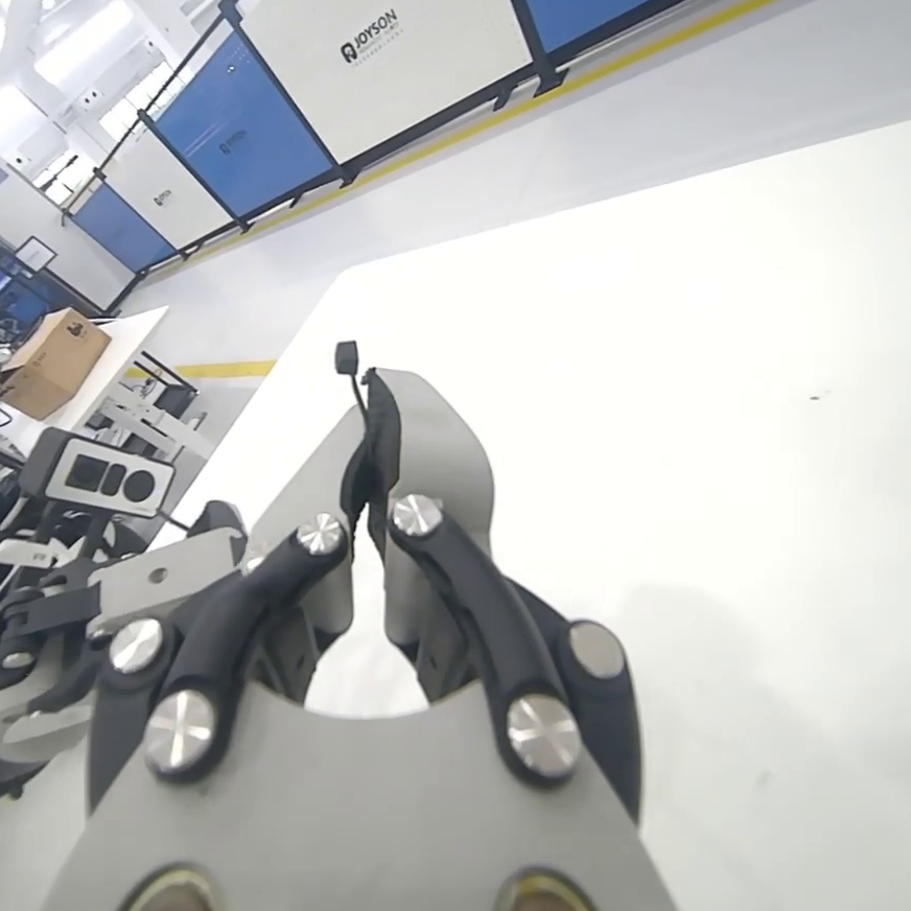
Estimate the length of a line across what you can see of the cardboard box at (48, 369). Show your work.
Physical span: about 37.1 cm
Edges: (16, 408), (89, 321)
Span in the image = sqrt((89 - 16)^2 + (408 - 321)^2) = 114 px
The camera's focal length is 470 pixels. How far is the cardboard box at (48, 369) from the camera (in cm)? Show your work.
Distance = focal length * physical span / span in the image = 470 * 37.1 / 114 = 153.0 cm
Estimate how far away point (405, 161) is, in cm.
269.7
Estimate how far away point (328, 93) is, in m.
2.654
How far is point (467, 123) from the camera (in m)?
2.480
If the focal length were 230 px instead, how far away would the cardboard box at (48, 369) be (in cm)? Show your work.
Distance = focal length * physical span / span in the image = 230 * 37.1 / 114 = 74.9 cm
